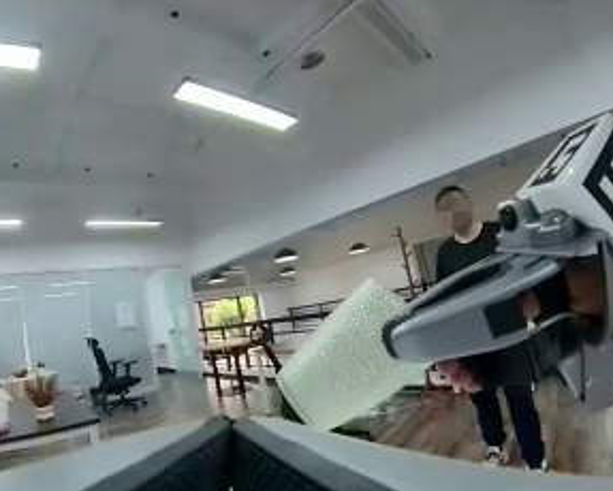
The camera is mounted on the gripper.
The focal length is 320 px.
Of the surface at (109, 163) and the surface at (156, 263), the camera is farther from the surface at (156, 263).
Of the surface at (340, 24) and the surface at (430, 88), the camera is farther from the surface at (430, 88).
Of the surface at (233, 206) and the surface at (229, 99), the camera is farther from the surface at (233, 206).
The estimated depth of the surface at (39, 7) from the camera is 5.2 ft.
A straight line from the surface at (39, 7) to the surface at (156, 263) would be 15.1 ft long.
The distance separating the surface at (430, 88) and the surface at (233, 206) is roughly 11.1 ft.
